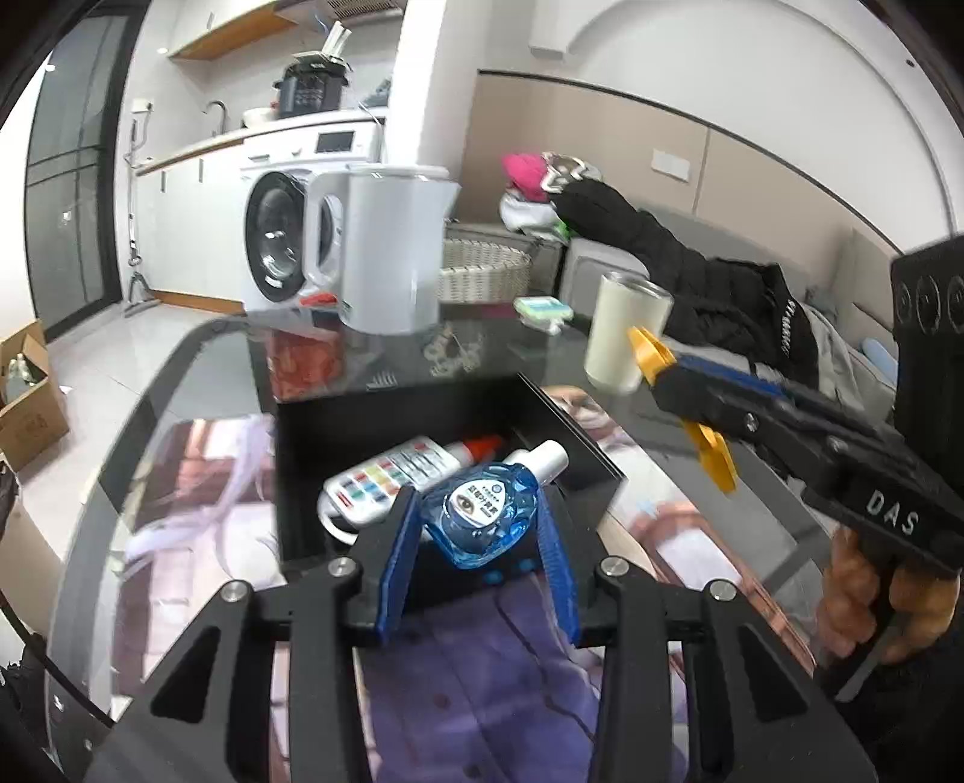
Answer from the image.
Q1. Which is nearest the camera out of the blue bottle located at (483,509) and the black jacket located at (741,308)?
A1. the blue bottle

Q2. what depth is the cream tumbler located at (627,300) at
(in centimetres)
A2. 35.5 centimetres

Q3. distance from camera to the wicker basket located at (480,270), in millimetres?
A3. 907 millimetres

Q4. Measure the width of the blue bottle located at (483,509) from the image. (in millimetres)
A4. 27 millimetres

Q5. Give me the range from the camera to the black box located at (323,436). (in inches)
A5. 9.0 inches

